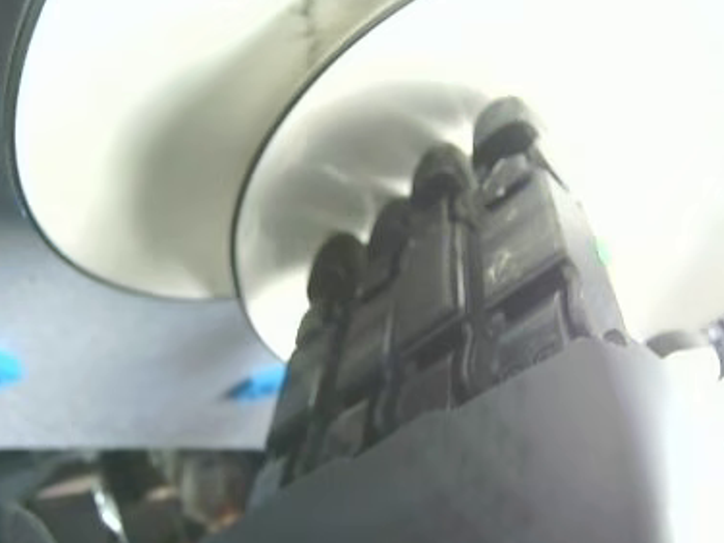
<question>Can you tell how far the spot at (4, 364) is from the camera? Use a full sentence.</question>
<answer>Seen from the camera, the spot at (4, 364) lies at a depth of 24.3 centimeters.</answer>
<question>please estimate depth for the spot at (161, 354)
Use a full sentence.</question>
<answer>The spot at (161, 354) is at a depth of 32.4 centimeters.</answer>
<question>So how far away from us is the spot at (205, 408) in this picture? Use a full sentence.</question>
<answer>Along the camera's viewing axis, the spot at (205, 408) is 46.3 centimeters out.</answer>
<question>Find which of the spot at (93, 416) and the spot at (234, 395) lies farther from the camera. Use a full sentence.</question>
<answer>In terms of distance to the camera, between the spot at (93, 416) and the spot at (234, 395) the larger belongs to the spot at (234, 395).</answer>
<question>How far from the camera would you say the spot at (2, 279) is? Use a full sentence.</question>
<answer>The spot at (2, 279) has a depth from the camera of 19.8 centimeters.</answer>
<question>From where this photo was taken, how far away is the spot at (153, 344)? Use a full sentence.</question>
<answer>The spot at (153, 344) lies at roughly 30.7 centimeters from the camera.</answer>
<question>distance from the spot at (234, 395) to the spot at (2, 279)? Use a full sentence.</question>
<answer>A straight line from the spot at (234, 395) to the spot at (2, 279) would be 28.3 centimeters long.</answer>
